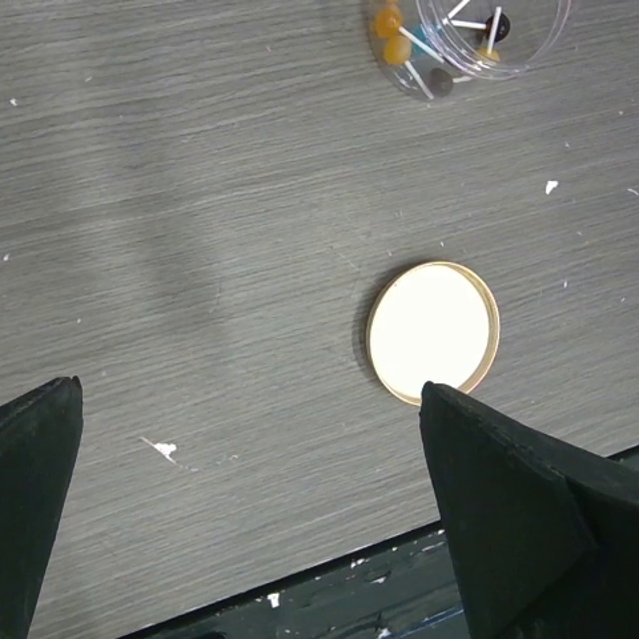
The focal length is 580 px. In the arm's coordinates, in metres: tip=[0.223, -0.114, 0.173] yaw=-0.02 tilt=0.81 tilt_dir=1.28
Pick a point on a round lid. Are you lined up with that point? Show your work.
Round lid: at (434, 316)
Where the gripper would land, going straight down: (170, 328)
Offset right in the image ~ 0.156 m
Offset up in the image ~ 0.003 m
Image right, in the arm's axes = (cos(yaw), sin(yaw)) = (cos(-0.02), sin(-0.02)) = (1.000, -0.020)
Image up, in the arm's axes = (-sin(yaw), cos(yaw)) = (0.020, 1.000)
Move = offset right * image right + offset up * image up = 0.156 * (1.000, -0.020) + 0.003 * (0.020, 1.000) = (0.156, 0.000) m
New position = tip + move = (0.223, -0.114) + (0.156, 0.000) = (0.379, -0.114) m
Distance to move = sqrt(0.156**2 + 0.000**2) = 0.156 m
Lined up (within 0.02 m)? 0.156 >= 0.02, so no
